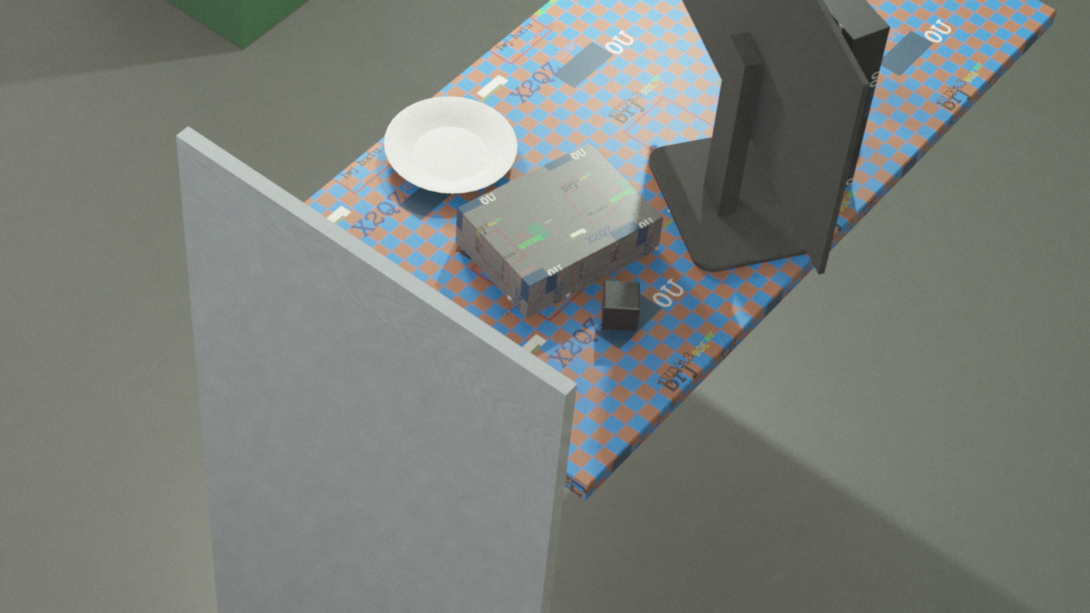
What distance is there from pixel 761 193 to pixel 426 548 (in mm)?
635

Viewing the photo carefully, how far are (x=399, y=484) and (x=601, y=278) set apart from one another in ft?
1.200

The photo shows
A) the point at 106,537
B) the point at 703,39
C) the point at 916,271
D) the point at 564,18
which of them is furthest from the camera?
the point at 916,271

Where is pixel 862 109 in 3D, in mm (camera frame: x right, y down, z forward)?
(347, -216, 2514)

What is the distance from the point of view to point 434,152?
3010 mm

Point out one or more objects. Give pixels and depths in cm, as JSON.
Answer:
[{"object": "box", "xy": [558, 229], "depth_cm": 285.8}, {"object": "monitor", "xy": [789, 125], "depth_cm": 272.3}]

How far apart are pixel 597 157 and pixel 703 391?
3.244 ft

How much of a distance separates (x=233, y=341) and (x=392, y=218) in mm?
261

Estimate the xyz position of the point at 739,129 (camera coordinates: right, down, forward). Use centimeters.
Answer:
(24.0, -21.9, 284.1)

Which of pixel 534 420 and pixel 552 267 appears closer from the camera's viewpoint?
pixel 534 420

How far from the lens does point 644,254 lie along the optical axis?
291.8 cm

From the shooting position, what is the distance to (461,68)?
14.123 feet

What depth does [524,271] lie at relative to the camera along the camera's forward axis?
281.1cm

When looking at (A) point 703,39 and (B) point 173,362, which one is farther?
(B) point 173,362

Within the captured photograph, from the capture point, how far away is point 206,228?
272.5 centimetres

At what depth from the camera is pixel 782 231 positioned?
116.23 inches

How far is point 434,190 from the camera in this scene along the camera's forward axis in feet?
9.655

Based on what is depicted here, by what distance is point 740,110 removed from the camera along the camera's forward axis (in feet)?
9.232
